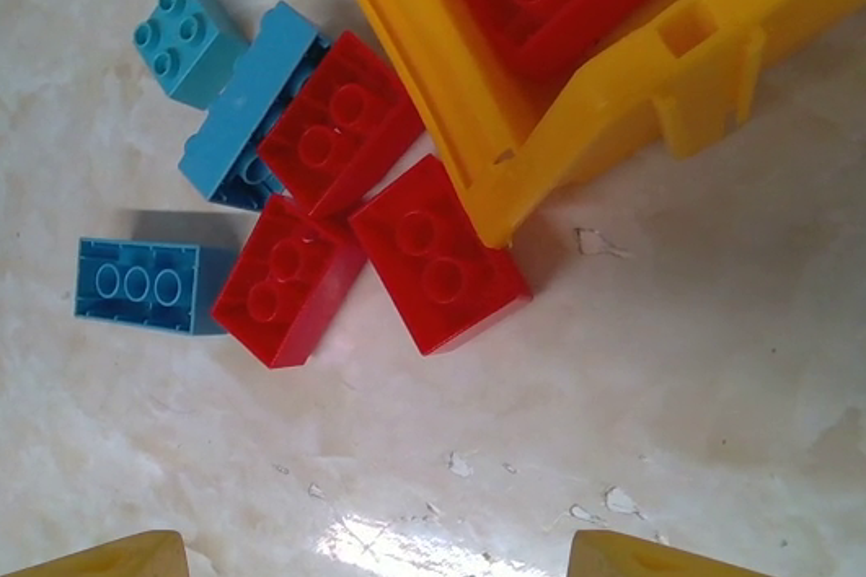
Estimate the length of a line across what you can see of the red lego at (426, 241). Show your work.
Actual size ≈ 4.9 cm
Edge pixels: (391, 185), (482, 330)
Size in pixels = √((482 - 391)² + (330 - 185)²) = 171 px
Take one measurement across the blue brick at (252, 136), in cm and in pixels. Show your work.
Actual size ≈ 6.3 cm
Edge pixels: (213, 201), (317, 31)
Size in pixels = √((317 - 213)² + (201 - 31)²) = 199 px
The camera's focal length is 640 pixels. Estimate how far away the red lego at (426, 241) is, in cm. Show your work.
Distance = focal length · actual size / size in pixels = 640 · 4.9 / 171 = 18.3 cm
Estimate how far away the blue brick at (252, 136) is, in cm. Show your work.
Distance = focal length · actual size / size in pixels = 640 · 6.3 / 199 = 20.3 cm
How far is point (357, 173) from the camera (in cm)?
19.5
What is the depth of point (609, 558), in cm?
7.9
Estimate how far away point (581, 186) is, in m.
0.182
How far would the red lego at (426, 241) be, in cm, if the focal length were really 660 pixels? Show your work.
Distance = focal length · actual size / size in pixels = 660 · 4.9 / 171 = 18.9 cm
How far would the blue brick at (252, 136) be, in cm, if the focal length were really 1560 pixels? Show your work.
Distance = focal length · actual size / size in pixels = 1560 · 6.3 / 199 = 49.4 cm
